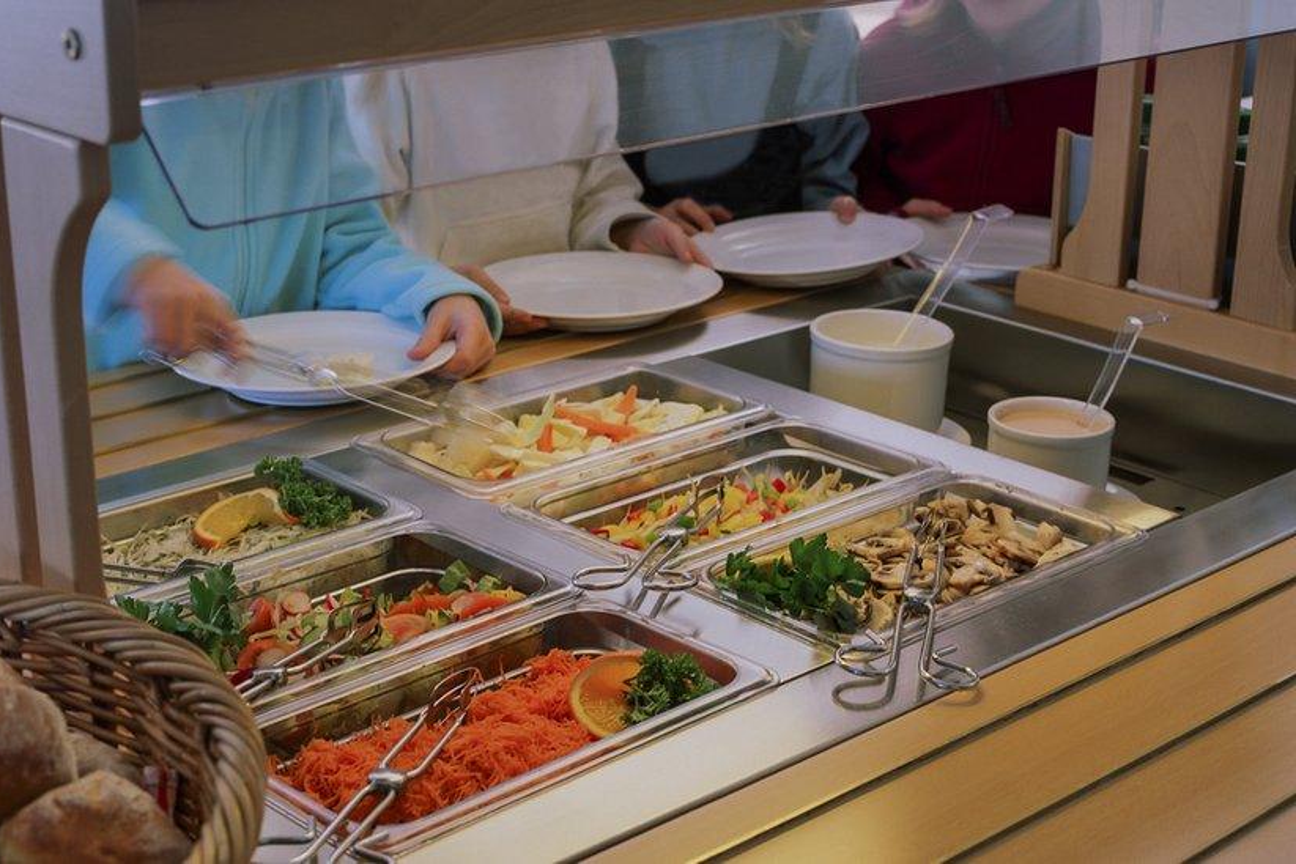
[request] Quick check: width of the white ceramic pot at x=882, y=364? Round it.
[reply] Roughly 0.1 meters.
[request] real length of the white ceramic plate at x=317, y=348? Round it.
[reply] Roughly 0.2 meters.
[request] What's the biggest dimension of the gastronorm food pan at x=492, y=666? Round it.
[reply] Roughly 0.3 meters.
[request] When you look at this photo, can you tell me which of the two, the serving tong at x=909, y=605 or the white ceramic pot at x=882, y=364, is positioned farther away from the camera that took it?
[reply] The white ceramic pot.
